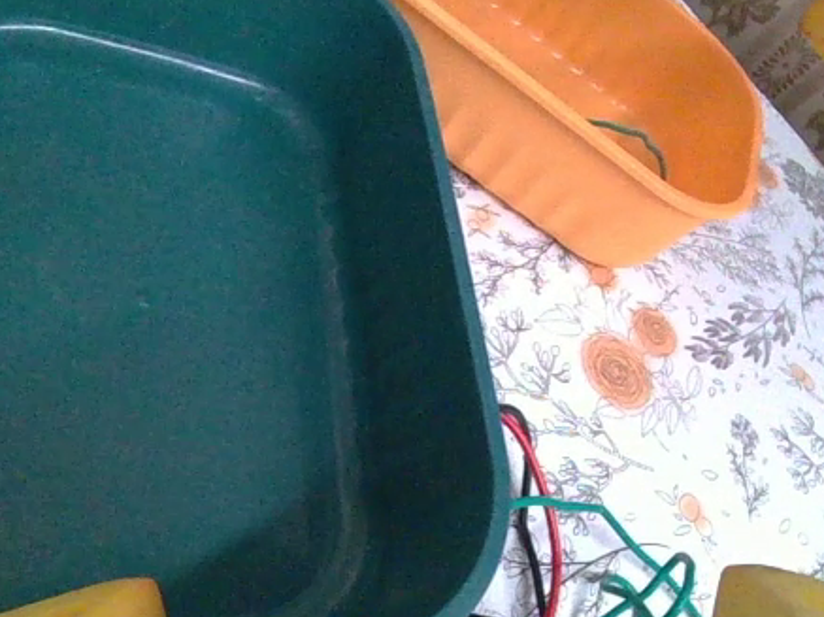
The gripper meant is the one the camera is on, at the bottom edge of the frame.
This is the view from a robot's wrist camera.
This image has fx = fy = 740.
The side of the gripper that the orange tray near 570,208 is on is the right.
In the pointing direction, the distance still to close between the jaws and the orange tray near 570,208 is 0.249 m.
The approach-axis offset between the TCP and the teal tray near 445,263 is 0.137 m.
